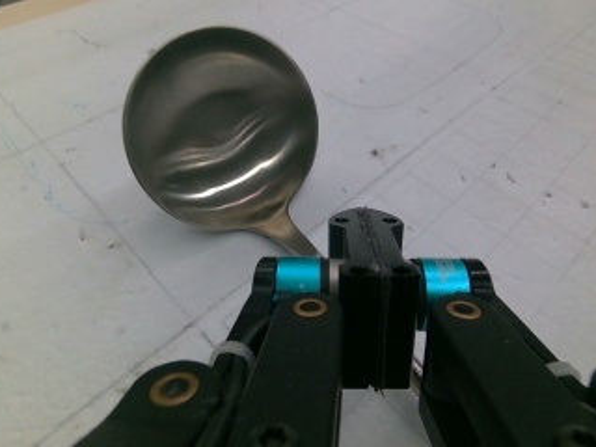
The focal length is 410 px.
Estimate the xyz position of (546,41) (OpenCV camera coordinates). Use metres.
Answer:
(0.155, -0.113, 0.241)

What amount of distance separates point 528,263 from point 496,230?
0.057ft

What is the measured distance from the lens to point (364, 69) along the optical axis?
226 mm

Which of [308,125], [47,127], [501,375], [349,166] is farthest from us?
[47,127]

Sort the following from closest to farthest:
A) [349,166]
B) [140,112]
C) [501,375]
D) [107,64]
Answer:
[501,375], [140,112], [349,166], [107,64]

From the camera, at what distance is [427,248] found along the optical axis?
14.9 cm

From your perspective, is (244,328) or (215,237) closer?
(244,328)

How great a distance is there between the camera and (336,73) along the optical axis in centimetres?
22.5

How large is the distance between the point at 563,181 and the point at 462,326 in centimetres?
14.0

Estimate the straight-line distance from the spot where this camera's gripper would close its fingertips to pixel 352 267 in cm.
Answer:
3.7

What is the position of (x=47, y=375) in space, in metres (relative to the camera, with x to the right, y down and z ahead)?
(-0.076, 0.046, 0.127)

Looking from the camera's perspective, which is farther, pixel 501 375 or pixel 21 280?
pixel 21 280

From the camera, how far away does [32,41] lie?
0.843 feet

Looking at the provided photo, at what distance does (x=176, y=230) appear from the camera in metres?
0.160

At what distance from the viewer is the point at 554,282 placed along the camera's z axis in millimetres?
138

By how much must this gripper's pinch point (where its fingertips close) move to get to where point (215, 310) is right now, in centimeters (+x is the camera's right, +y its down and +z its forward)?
(-4.4, 2.2, 2.5)

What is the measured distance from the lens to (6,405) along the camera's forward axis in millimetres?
122

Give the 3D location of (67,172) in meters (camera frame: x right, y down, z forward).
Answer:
(-0.100, -0.022, 0.183)

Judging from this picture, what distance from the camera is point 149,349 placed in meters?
0.130

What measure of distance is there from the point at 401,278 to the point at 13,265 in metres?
0.146

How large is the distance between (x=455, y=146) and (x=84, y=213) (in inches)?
6.41

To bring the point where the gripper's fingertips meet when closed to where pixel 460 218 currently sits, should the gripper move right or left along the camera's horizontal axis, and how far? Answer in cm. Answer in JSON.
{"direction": "right", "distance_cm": 4.8}

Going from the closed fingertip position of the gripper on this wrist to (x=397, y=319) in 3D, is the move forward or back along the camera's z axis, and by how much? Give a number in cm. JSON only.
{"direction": "back", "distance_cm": 3.9}

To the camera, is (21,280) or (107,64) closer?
(21,280)

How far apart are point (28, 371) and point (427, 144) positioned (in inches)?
6.86

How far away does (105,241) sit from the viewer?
0.158m

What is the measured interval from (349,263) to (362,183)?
0.325 feet
